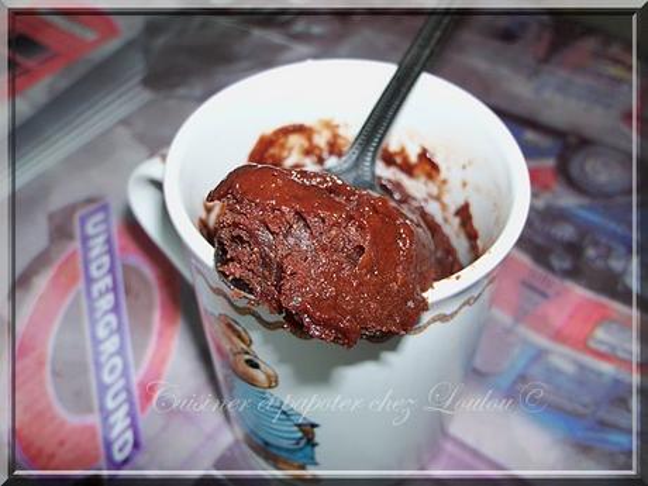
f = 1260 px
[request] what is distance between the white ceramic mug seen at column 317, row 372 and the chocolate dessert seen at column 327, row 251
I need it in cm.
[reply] 4 centimeters
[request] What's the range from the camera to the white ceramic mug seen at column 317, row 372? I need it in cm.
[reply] 28 centimeters
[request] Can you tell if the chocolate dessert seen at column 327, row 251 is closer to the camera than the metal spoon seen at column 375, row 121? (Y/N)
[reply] Y
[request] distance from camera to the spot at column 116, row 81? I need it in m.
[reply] 0.43 meters
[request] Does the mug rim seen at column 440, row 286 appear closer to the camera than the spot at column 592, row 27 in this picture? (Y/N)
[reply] Y
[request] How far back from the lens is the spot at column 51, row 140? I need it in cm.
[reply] 41 centimeters
